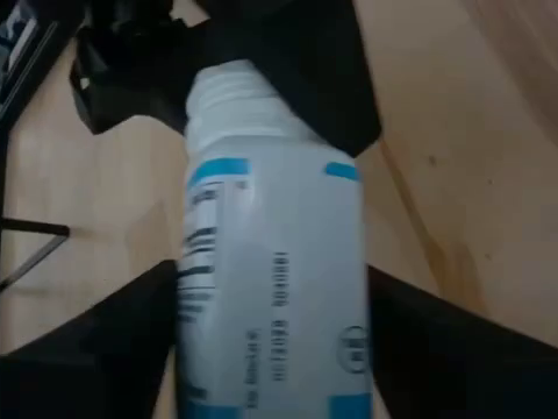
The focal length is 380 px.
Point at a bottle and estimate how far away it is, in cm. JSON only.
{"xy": [274, 329], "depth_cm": 7.1}
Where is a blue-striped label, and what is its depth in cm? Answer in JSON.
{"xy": [220, 167], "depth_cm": 7.9}
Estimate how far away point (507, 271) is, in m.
0.12
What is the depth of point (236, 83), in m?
0.09
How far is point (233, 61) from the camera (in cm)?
9.2
